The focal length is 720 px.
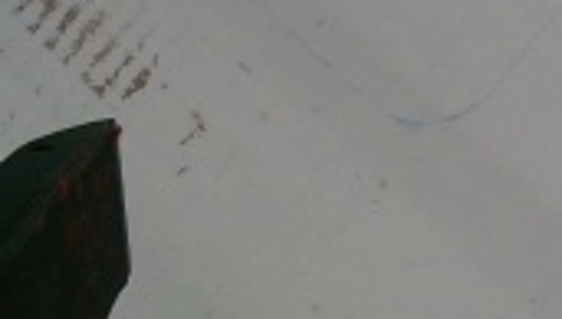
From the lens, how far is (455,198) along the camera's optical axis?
29.0 centimetres

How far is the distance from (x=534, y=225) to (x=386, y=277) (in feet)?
0.210

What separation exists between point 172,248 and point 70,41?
0.101m

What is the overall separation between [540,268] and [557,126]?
0.192 ft

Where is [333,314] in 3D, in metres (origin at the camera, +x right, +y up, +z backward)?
(0.022, -0.061, -0.289)

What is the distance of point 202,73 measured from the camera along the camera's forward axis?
12.17 inches

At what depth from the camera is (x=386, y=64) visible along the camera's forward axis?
0.300 meters

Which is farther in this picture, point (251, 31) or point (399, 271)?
point (251, 31)

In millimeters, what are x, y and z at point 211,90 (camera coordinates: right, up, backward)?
(-28, 30, -308)

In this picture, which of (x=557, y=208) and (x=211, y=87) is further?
(x=211, y=87)

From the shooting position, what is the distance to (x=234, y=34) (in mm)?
310

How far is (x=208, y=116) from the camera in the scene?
0.306m

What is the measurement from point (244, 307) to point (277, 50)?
0.107 m

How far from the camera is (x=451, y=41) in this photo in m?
0.298

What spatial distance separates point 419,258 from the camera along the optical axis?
0.288m

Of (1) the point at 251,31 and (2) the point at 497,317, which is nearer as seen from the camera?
(2) the point at 497,317

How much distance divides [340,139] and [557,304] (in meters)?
0.109

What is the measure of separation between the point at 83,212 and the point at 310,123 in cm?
21.7

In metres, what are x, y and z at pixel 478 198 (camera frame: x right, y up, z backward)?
(0.081, -0.016, -0.289)

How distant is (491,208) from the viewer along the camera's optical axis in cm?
28.7

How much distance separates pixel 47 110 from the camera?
315mm
